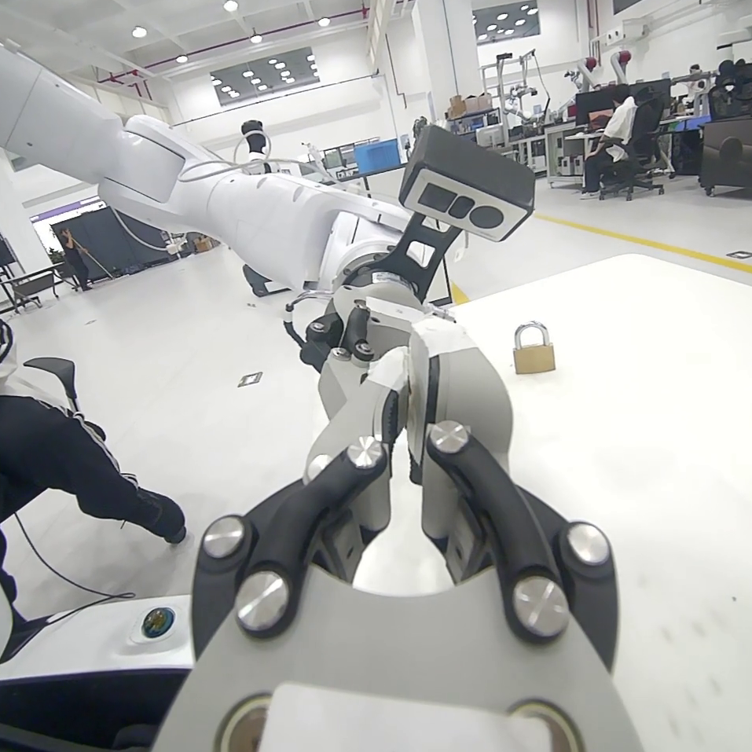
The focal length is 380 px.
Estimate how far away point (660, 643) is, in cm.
18.5
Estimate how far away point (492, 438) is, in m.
0.105
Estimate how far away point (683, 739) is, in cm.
14.9
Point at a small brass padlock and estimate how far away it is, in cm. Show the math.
Location: (529, 357)
Endpoints: (514, 349), (552, 345)
Apparent span = √((552 - 514)² + (349 - 345)²) = 38 px
Real span ≈ 4.1 cm
Depth = focal length × real span / apparent span = 380 × 4.1 / 38 = 41.0 cm
